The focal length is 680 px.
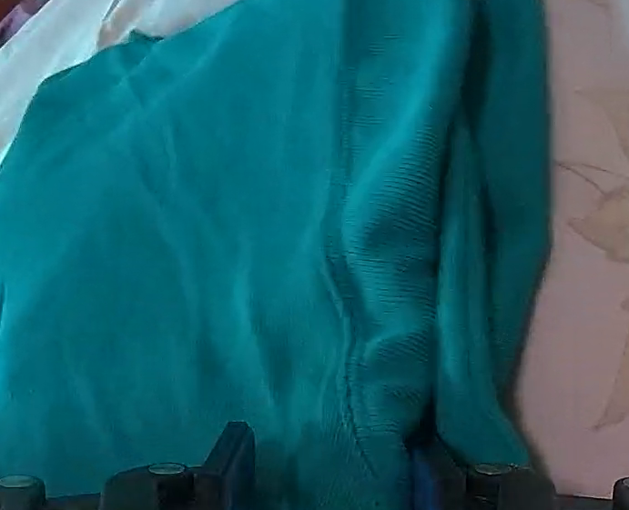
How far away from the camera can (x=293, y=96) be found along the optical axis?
21.2cm

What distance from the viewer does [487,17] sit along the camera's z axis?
219 mm

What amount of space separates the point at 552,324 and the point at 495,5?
0.390ft

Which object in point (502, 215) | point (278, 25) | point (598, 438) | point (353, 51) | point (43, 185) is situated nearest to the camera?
point (598, 438)

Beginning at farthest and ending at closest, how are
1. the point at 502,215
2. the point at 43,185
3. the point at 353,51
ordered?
1. the point at 43,185
2. the point at 353,51
3. the point at 502,215

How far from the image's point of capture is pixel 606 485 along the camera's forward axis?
0.440ft

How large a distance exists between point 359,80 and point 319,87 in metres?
0.013

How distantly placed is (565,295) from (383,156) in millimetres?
61

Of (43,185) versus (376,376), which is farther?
(43,185)

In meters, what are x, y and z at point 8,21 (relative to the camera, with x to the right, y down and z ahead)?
(-0.852, -0.656, 1.686)

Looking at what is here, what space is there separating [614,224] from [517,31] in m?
0.081

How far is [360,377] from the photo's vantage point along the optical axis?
0.145 meters

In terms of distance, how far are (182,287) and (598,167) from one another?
123mm

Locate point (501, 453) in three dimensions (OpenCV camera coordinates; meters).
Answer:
(0.039, 0.042, 0.136)

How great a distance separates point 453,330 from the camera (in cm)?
15.7

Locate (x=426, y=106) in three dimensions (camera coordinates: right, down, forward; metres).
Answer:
(0.032, -0.043, 0.191)

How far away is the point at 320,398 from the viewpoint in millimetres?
150

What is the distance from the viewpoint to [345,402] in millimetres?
144

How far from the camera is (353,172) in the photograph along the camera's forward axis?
0.593 feet

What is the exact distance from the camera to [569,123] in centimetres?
18.7

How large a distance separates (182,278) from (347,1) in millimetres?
113

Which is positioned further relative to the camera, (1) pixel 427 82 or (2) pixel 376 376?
(1) pixel 427 82

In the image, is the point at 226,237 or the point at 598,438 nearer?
the point at 598,438
